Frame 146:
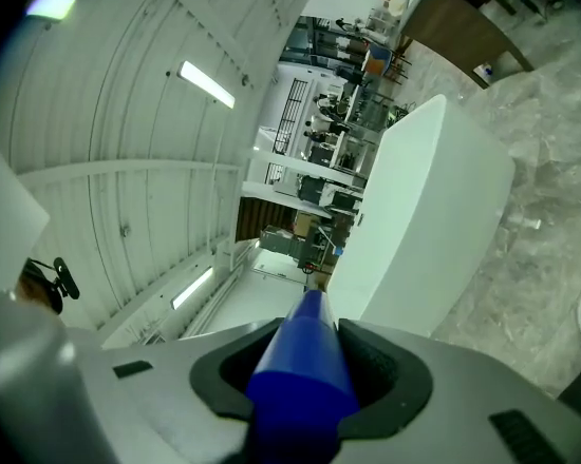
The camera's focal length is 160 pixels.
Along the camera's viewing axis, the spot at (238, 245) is 456 centimetres out.
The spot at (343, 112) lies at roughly 333 centimetres from the camera.
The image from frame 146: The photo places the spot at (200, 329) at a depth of 293 centimetres.
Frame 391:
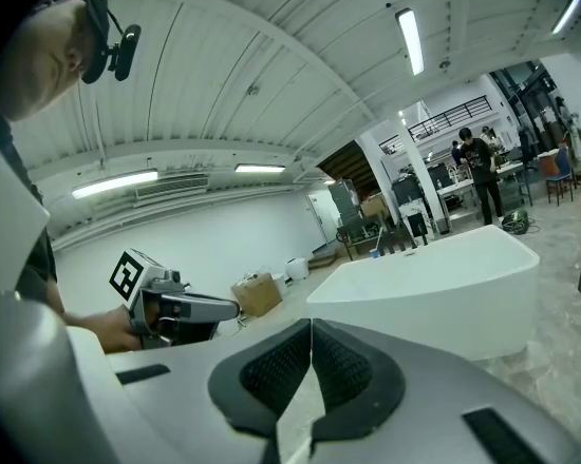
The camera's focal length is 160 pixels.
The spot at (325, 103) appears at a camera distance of 218 centimetres.
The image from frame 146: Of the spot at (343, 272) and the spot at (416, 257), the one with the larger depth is the spot at (343, 272).
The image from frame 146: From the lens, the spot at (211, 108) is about 210 centimetres away.
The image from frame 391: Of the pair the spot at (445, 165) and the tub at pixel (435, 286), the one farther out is the spot at (445, 165).
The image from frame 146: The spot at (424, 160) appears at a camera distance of 47 centimetres.
